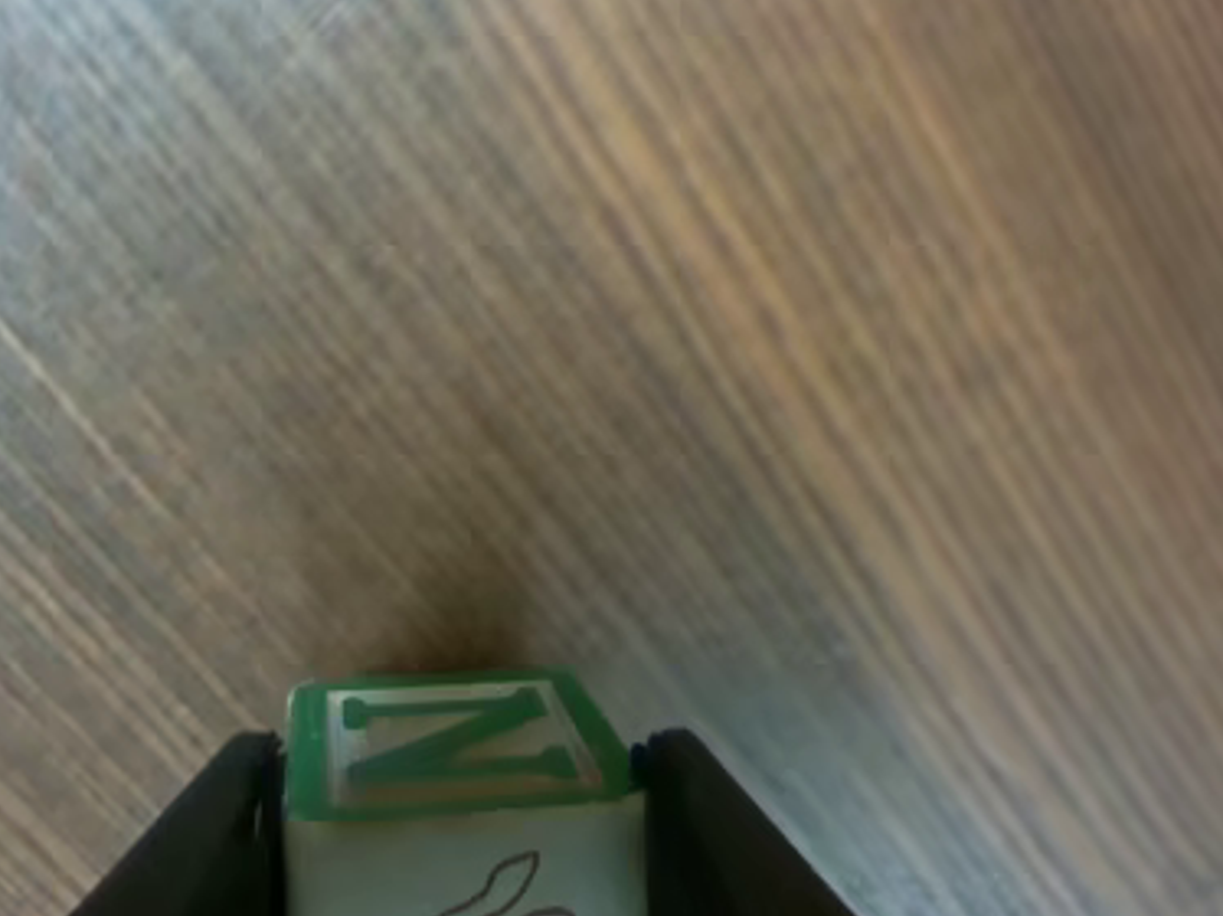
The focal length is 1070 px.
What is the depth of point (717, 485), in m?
0.117
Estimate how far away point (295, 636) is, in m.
0.116
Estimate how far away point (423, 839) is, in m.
0.080
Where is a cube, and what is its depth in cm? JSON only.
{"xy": [465, 809], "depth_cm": 8.1}
